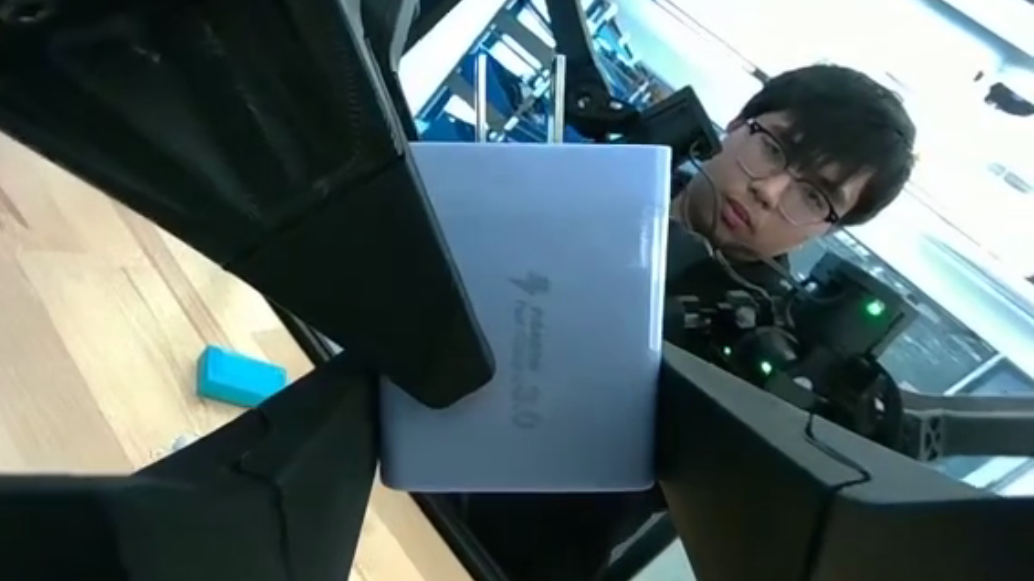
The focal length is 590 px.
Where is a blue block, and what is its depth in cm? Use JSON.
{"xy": [240, 380], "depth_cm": 41.1}
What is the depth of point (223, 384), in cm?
40.0
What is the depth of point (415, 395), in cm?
9.6
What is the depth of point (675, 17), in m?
3.902
